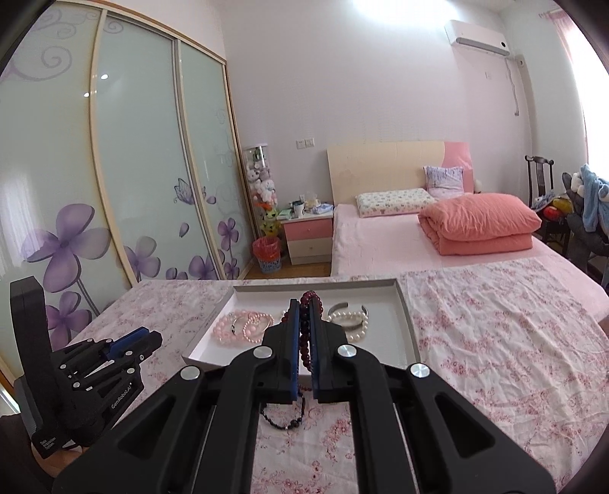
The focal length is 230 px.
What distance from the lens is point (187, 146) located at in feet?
4.64

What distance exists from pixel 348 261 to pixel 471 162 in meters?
1.83

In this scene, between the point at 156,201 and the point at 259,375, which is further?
the point at 156,201

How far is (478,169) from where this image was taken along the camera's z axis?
1.90 m

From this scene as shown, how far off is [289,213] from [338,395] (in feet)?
7.10

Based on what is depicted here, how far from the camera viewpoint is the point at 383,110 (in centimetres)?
188.6

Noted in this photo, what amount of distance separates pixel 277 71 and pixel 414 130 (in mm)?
1482

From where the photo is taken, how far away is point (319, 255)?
7.075 feet

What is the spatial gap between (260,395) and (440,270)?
496 millimetres

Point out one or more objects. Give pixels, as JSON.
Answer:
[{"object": "dark red bead necklace", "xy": [304, 330]}, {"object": "black bead bracelet", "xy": [284, 414]}]

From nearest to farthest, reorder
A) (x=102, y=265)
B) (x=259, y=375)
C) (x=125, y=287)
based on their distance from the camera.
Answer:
(x=259, y=375) < (x=102, y=265) < (x=125, y=287)

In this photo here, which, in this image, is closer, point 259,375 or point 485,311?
point 259,375

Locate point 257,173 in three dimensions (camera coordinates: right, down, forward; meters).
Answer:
(-0.436, -0.685, 2.110)

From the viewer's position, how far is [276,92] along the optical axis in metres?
1.96

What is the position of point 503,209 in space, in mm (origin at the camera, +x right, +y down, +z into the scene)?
(1081, -199, 918)

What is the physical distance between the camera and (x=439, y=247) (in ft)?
3.71

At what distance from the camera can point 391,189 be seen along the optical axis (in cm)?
209.1

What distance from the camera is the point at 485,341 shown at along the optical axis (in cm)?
24.6
